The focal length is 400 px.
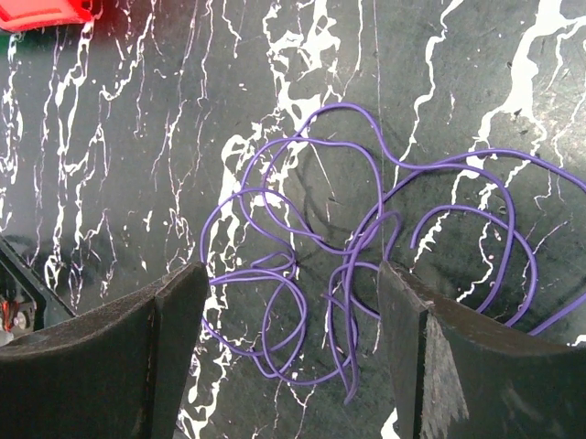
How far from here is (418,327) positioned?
0.313 feet

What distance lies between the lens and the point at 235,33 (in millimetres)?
229

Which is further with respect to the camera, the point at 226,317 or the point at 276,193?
the point at 226,317

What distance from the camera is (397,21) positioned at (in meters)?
0.172

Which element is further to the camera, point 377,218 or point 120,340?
point 377,218

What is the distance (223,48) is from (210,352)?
0.628 feet

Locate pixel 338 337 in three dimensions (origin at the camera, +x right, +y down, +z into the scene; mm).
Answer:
(24, 61, 203)

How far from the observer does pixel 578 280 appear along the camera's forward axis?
139 mm

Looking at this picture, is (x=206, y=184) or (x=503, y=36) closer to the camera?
(x=503, y=36)

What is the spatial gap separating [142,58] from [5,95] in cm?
23.8

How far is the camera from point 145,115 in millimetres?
285

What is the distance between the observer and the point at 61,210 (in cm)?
36.9

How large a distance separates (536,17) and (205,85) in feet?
0.581

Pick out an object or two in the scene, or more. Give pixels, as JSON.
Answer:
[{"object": "dark purple cable", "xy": [360, 240]}]

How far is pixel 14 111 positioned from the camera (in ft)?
1.353

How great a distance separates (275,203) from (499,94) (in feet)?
0.396

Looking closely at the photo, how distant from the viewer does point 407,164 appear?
6.26 inches

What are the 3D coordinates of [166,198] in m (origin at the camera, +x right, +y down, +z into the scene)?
(-0.087, -0.015, 0.277)
